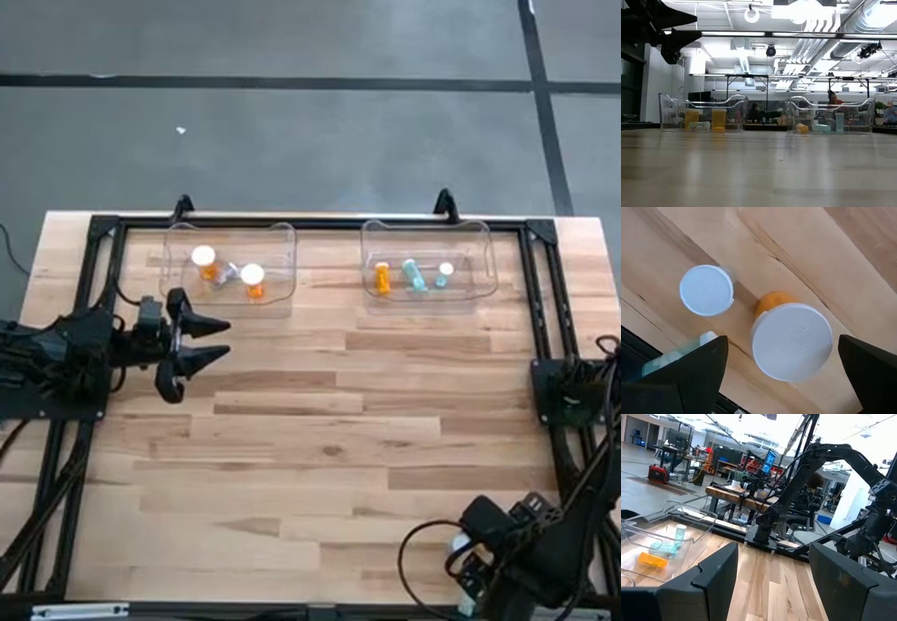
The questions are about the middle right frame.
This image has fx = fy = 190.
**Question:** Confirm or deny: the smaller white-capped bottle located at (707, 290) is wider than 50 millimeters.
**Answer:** No.

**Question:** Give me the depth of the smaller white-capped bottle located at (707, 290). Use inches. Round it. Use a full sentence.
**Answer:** In this image, the depth of the smaller white-capped bottle located at (707, 290) is roughly 4 inches.

